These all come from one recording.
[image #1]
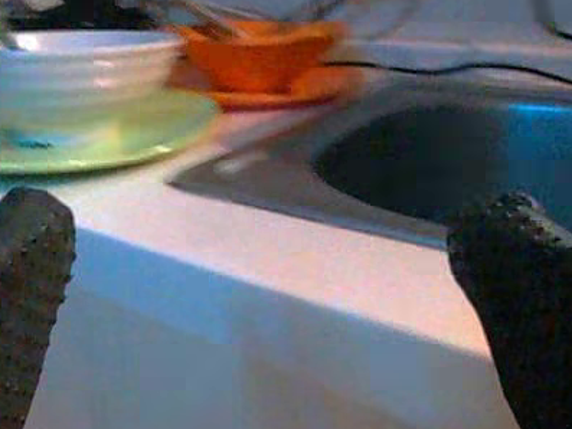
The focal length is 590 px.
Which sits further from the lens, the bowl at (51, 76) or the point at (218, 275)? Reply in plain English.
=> The bowl at (51, 76).
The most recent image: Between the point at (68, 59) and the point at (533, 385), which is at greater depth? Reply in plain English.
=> Probably the point at (68, 59).
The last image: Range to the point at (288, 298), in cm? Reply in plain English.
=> 22.1cm or so.
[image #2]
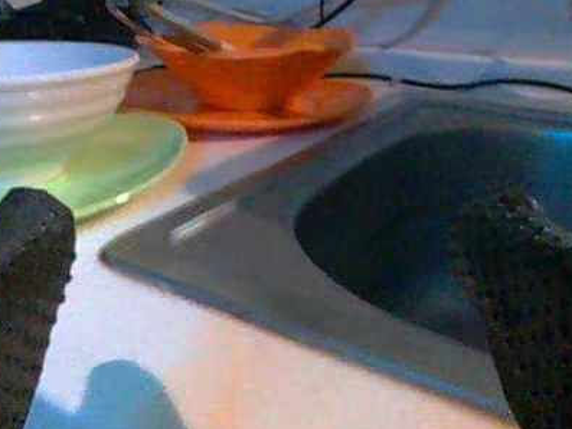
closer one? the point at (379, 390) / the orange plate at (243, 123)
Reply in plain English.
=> Pretty sure it's the point at (379, 390).
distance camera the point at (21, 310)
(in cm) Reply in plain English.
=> The depth is 7.3cm.
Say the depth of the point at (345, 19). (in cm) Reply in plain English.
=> Maybe 63.9cm.
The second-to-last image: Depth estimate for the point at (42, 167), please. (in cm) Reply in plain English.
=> Its depth is about 30.8cm.
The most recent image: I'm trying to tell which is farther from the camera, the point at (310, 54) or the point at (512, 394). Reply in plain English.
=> Farther: the point at (310, 54)
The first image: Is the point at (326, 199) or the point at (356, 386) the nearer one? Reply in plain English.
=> The point at (356, 386) is nearer the lens.
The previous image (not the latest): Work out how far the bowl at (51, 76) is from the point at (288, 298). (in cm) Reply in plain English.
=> Around 19.0cm, point to point.
